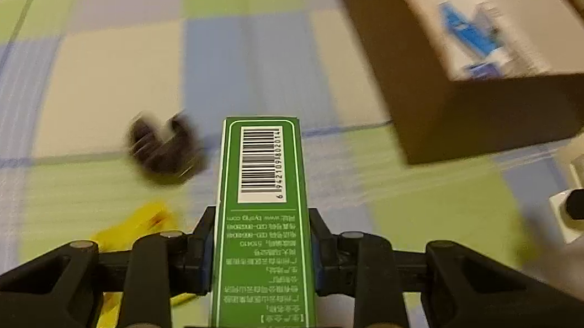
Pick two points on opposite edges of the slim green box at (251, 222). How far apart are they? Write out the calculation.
Real size ≈ 2.8 cm
Endpoints: (215, 222), (308, 222)
Apparent size = 308 - 215 = 93 px
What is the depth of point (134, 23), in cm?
45.2
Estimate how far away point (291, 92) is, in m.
0.403
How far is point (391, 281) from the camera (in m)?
0.077
